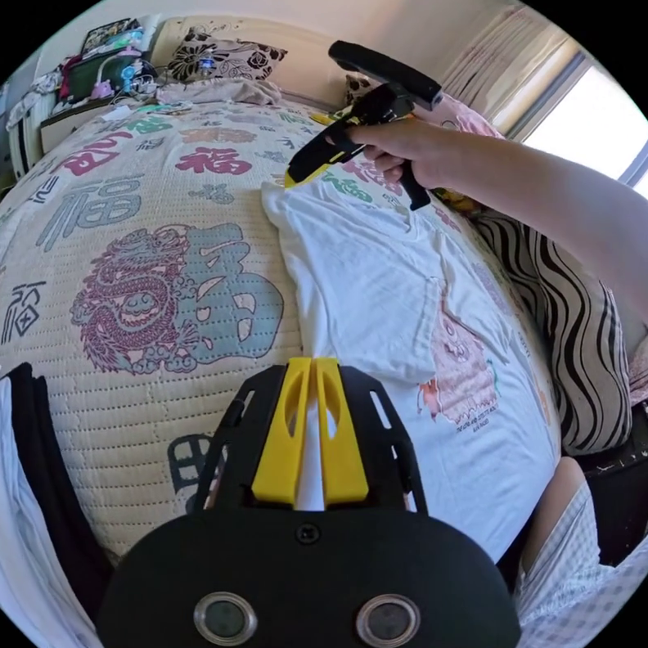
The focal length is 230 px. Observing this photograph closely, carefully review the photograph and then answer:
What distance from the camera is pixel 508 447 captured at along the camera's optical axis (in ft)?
0.76

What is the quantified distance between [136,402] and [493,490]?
37.5 centimetres

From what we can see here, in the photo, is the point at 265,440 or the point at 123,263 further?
the point at 123,263

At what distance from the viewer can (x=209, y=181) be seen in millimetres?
262

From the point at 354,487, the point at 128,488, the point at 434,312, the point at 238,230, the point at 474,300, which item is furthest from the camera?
the point at 474,300

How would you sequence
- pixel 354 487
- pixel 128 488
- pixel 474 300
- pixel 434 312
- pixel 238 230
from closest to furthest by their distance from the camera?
pixel 354 487 < pixel 128 488 < pixel 238 230 < pixel 434 312 < pixel 474 300

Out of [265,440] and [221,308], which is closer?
[265,440]

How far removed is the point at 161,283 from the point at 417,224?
46.3cm

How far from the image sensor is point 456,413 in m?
0.22

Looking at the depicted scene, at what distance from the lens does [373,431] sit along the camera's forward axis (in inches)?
2.95

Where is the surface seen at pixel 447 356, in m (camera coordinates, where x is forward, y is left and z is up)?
(0.258, -0.153, -0.036)

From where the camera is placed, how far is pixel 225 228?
0.726 ft

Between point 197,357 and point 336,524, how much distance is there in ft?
0.47

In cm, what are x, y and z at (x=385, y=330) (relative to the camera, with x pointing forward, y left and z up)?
(23.3, -6.4, -0.6)

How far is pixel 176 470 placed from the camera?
0.10m

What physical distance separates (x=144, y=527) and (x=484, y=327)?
0.48 metres

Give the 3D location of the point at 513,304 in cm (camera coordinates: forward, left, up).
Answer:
(56.4, -57.4, 7.7)

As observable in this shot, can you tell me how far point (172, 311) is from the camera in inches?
6.05

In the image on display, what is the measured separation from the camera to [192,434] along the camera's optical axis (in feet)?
0.39

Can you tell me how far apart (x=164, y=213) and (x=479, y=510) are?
19.02 inches

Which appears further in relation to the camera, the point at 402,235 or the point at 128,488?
the point at 402,235

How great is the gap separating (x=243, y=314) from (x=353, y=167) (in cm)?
51.2

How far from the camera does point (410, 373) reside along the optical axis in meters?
0.22
